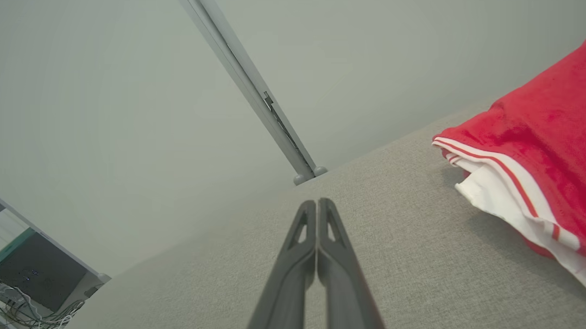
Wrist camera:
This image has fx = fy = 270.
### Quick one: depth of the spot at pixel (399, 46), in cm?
Measured from the camera, the spot at pixel (399, 46) is 64.2 cm away.

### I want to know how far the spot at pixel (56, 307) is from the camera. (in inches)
From the lens, the spot at pixel (56, 307) is about 65.4 in away.

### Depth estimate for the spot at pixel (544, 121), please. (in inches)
The spot at pixel (544, 121) appears at a camera distance of 7.7 in.

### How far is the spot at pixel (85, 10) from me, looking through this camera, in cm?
The range from the camera to the spot at pixel (85, 10) is 69.0 cm.

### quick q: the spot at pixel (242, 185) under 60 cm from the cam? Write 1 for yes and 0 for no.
0

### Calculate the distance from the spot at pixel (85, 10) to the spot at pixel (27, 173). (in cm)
The Euclidean distance from the spot at pixel (85, 10) to the spot at pixel (27, 173) measures 62.3 cm.

